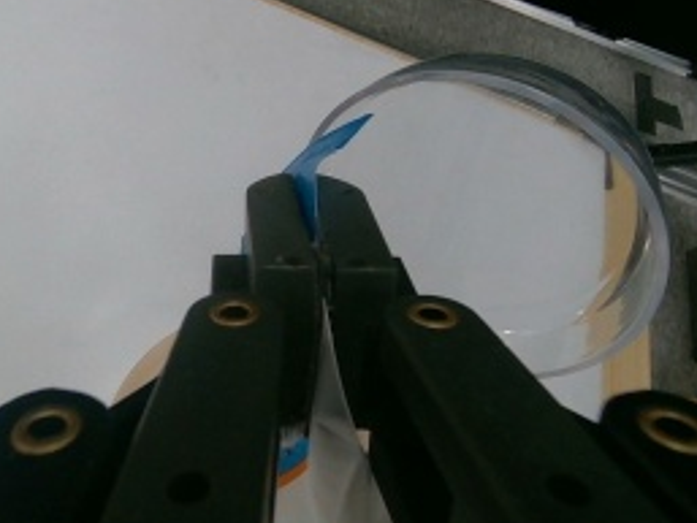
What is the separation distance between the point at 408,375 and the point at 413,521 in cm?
1.8

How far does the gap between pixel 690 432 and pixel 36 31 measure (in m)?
0.32

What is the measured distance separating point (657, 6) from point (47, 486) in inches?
61.25

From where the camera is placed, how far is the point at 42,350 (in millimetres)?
226

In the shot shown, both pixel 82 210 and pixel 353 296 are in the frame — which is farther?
pixel 82 210

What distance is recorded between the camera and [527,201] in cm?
35.8

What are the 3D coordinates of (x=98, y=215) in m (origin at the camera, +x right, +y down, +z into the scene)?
(-0.115, -0.021, 0.257)

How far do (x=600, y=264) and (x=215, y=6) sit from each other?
0.882 ft

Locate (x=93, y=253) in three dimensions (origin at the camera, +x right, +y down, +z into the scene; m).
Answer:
(-0.114, -0.003, 0.250)

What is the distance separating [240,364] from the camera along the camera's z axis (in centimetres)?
6.8

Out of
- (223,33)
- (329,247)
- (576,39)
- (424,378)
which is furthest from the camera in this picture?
(576,39)

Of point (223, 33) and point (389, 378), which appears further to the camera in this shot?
point (223, 33)

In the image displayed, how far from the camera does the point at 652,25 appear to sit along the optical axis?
4.575 ft

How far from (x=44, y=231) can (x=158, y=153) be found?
0.224 ft

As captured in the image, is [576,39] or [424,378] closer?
[424,378]

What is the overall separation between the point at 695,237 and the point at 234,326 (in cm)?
158.8

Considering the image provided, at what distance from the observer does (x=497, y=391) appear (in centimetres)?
6.8

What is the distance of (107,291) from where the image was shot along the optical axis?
246mm

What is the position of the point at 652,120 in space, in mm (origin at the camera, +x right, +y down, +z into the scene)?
(742, -352, 1565)

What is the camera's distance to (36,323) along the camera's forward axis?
0.753ft

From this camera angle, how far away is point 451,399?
66mm

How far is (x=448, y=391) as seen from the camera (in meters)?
0.07

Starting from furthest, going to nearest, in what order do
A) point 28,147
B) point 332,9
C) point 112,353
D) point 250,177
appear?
1. point 332,9
2. point 250,177
3. point 28,147
4. point 112,353
